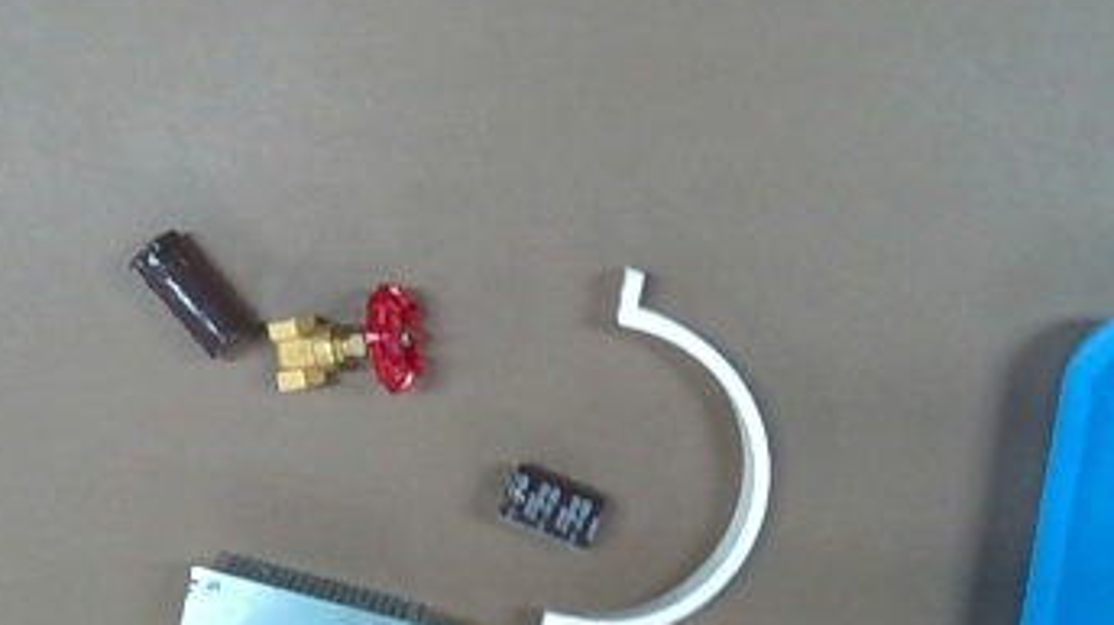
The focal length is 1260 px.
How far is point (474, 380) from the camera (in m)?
0.63
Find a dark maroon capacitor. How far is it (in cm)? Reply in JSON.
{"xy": [173, 260], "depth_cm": 60.6}
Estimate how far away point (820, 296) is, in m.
0.61
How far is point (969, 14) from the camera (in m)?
0.58
